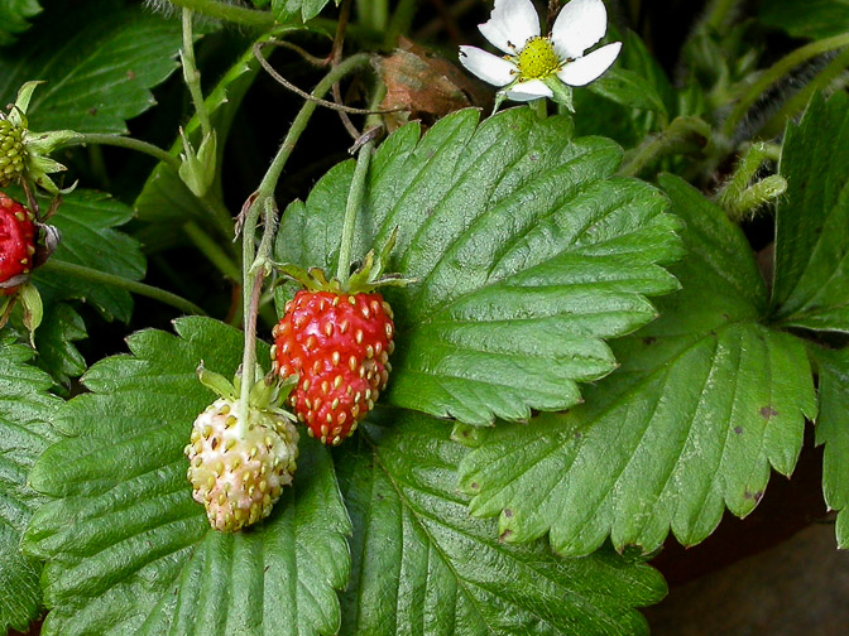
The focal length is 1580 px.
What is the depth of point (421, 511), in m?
0.165
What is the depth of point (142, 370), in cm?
16.4
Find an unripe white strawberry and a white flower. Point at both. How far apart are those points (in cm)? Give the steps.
Unripe white strawberry: pixel (240, 459), depth ≈ 15.2 cm
White flower: pixel (540, 51), depth ≈ 17.5 cm
Offset in the image plane ≈ 5.3 cm
Depth offset = 17.5 - 15.2 = 2.3 cm
Straight-line distance = sqrt(offset in the image plane^2 + depth offset^2) = sqrt(5.3^2 + 2.3^2) = 5.8 cm
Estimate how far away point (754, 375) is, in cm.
16.4
